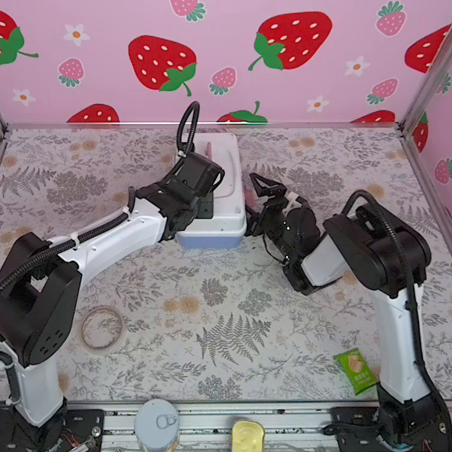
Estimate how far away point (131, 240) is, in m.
0.59
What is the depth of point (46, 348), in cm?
50.0
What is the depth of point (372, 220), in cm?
68.3
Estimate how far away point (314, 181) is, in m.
1.12
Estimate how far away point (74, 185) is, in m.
1.11
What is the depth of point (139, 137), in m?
1.22
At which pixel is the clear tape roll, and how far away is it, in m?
(100, 327), 0.882 m
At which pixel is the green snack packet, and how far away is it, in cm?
(360, 378), 80.1 cm
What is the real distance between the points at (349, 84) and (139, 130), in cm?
59.6
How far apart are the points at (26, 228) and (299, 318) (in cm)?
65.6
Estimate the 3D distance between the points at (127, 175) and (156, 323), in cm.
40.3
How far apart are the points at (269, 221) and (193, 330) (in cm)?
27.6
